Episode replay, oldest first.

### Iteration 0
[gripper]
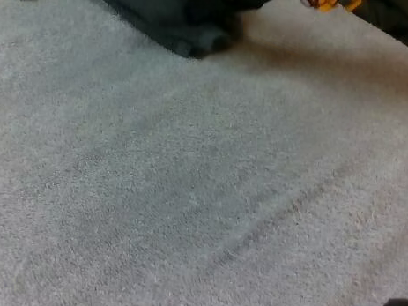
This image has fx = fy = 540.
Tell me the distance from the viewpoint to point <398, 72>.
58.9 centimeters
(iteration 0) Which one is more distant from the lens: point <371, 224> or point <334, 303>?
point <371, 224>
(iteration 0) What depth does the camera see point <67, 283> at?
33.8 centimeters

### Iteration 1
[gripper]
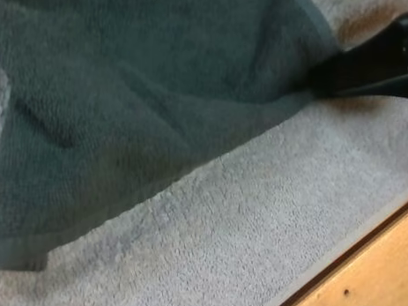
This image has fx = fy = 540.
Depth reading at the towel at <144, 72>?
33.3 centimeters

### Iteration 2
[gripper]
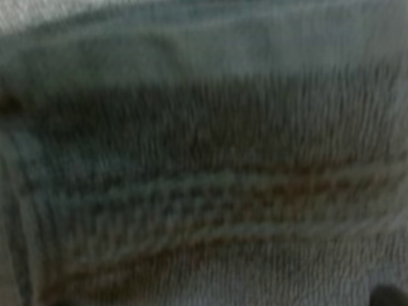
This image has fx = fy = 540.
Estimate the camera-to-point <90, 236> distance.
13.1 centimeters
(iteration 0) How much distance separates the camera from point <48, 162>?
40.1 centimeters
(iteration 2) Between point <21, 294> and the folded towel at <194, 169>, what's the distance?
5.3 centimeters
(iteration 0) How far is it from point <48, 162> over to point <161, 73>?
14.7 centimeters
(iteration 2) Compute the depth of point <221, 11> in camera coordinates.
17.4 centimeters
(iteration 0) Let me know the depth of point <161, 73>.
49.8 centimeters
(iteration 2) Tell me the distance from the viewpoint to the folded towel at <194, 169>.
13.0 centimeters
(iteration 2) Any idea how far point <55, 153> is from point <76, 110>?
1.2 centimeters
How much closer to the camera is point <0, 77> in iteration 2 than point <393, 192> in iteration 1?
27.8 centimeters
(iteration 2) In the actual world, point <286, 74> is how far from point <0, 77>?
9.0 centimeters
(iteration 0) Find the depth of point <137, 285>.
34.6 centimeters
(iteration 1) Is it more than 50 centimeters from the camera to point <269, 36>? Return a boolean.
false
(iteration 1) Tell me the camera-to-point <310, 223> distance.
36.7 centimeters
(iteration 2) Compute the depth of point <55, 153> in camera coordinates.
12.9 centimeters
